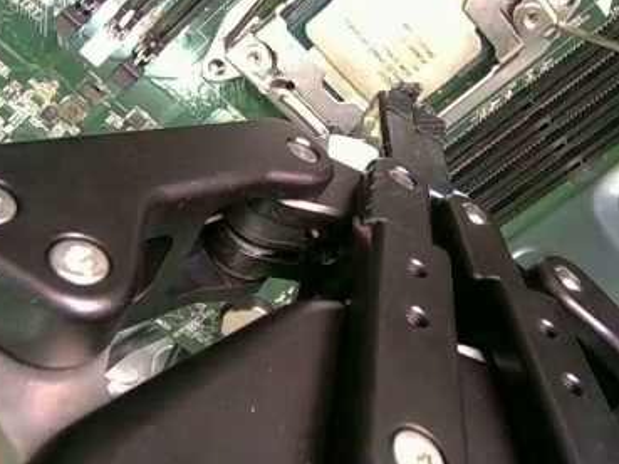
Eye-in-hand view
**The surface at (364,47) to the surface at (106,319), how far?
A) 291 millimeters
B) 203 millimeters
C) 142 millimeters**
C

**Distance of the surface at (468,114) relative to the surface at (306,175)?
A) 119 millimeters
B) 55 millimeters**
A

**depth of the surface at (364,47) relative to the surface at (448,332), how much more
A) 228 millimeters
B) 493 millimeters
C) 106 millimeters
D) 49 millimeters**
C

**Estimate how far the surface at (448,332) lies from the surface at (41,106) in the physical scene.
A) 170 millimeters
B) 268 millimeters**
A

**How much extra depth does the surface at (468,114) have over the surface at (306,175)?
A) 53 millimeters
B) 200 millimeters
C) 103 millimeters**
C

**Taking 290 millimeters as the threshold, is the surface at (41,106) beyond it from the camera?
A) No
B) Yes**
A

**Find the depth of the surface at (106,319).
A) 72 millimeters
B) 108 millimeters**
A

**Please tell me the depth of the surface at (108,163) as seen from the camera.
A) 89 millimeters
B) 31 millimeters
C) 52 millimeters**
A

